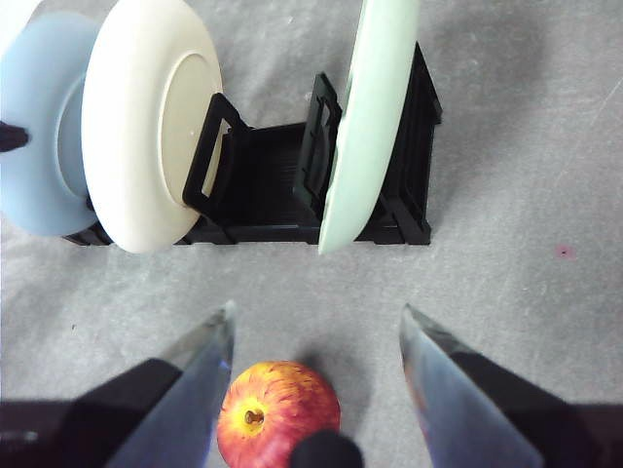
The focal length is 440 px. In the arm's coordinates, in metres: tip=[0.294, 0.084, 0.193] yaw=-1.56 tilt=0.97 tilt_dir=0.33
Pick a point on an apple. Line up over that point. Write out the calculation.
Apple: at (277, 413)
Going straight down, the gripper lands at: (432, 407)
Gap right in the picture ≈ -0.076 m
Gap up in the picture ≈ -0.009 m
Picture right, in the arm's axes = (cos(yaw), sin(yaw)) = (cos(-1.56), sin(-1.56)) = (0.011, -1.000)
Picture up, in the arm's axes = (-sin(yaw), cos(yaw)) = (1.000, 0.011)
Move = gap right × picture right + gap up × picture up = -0.076 × (0.011, -1.000) + (-0.009) × (1.000, 0.011) = (-0.010, 0.076) m
New position = tip + move = (0.294, 0.084) + (-0.010, 0.076) = (0.284, 0.160) m
Length of the move = √((-0.010)² + 0.076²) = 0.077 m
Lined up before moving (within 0.02 m)? 0.077 ≥ 0.02, so no
